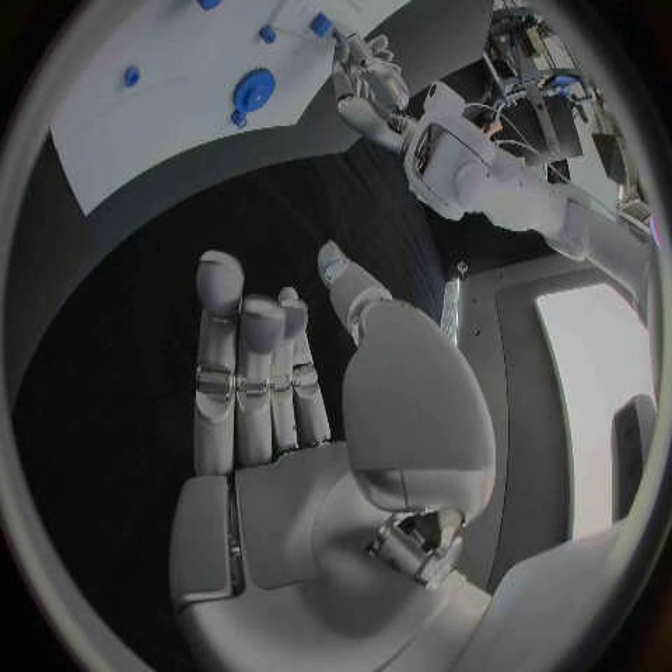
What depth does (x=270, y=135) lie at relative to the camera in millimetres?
279

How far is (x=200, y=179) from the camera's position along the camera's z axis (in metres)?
0.247

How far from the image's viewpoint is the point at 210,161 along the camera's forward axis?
0.746 ft

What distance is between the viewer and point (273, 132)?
10.90 inches

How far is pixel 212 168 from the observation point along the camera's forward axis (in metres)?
0.246

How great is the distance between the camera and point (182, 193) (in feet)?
0.774

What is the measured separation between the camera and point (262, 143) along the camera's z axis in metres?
0.289

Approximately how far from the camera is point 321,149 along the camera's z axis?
1.602 feet
